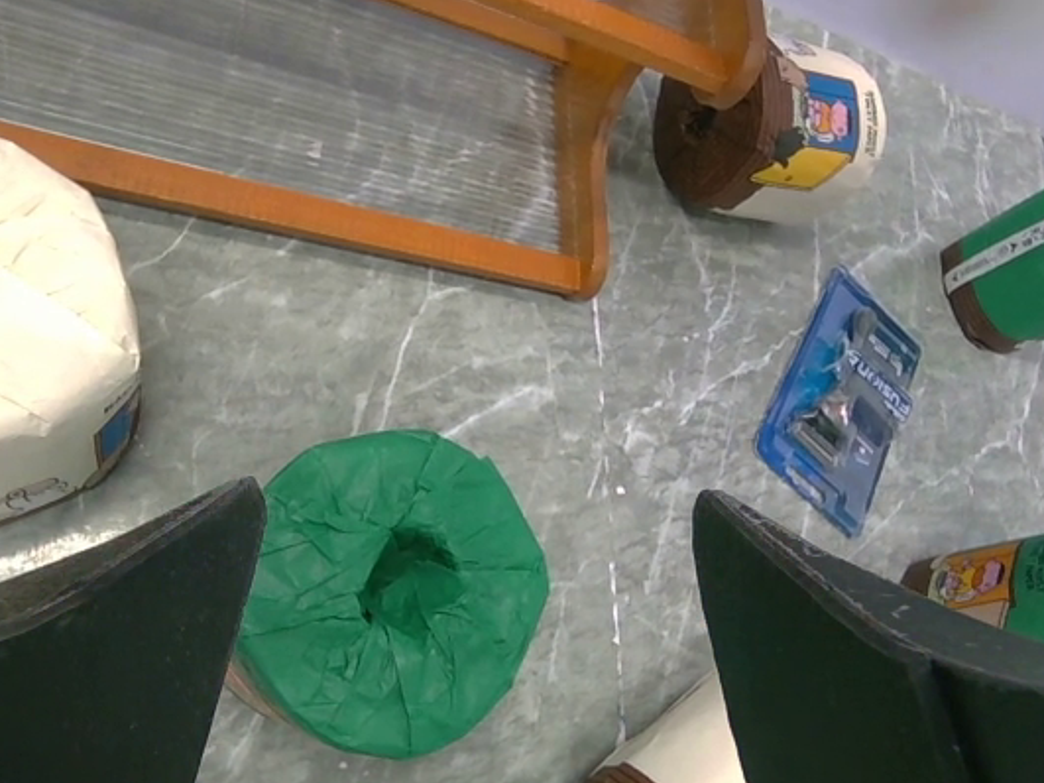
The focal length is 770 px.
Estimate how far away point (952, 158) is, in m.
0.73
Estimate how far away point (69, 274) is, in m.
0.24
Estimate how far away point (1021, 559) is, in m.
0.45
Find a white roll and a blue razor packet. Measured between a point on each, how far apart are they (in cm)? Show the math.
White roll: at (6, 392), depth ≈ 22.7 cm
Blue razor packet: at (842, 406), depth ≈ 53.1 cm
Difference in the image plane ≈ 38.2 cm
Depth difference = 53.1 − 22.7 = 30.4 cm
Total distance = √(difference in the image plane² + depth difference²) = √(38.2² + 30.4²) = 48.8 cm
